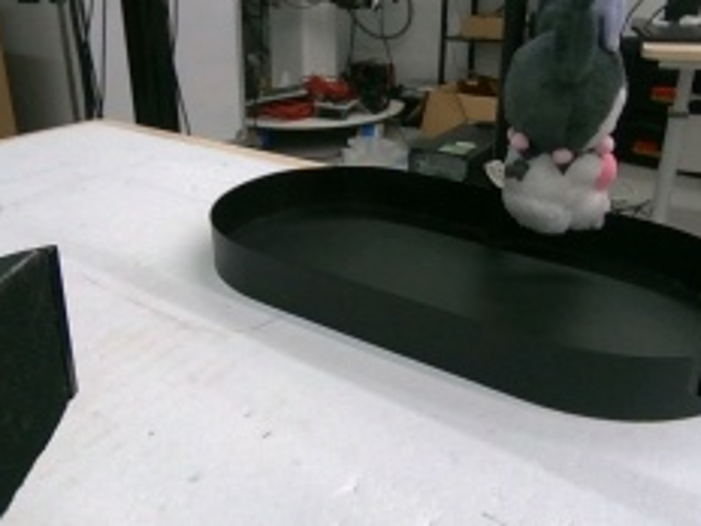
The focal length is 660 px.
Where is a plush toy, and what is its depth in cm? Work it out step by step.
Pixel: (566, 80)
Opposite edges: (512, 65), (621, 68)
Span in pixels = √((621 - 512)² + (68 - 65)²) = 109 px
True span ≈ 5.0 cm
Depth = focal length × true span / span in pixels = 660 × 5.0 / 109 = 30.3 cm
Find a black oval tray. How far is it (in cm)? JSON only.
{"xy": [379, 252], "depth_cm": 40.1}
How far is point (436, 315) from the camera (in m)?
0.277
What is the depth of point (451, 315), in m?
0.273
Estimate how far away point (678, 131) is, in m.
1.616
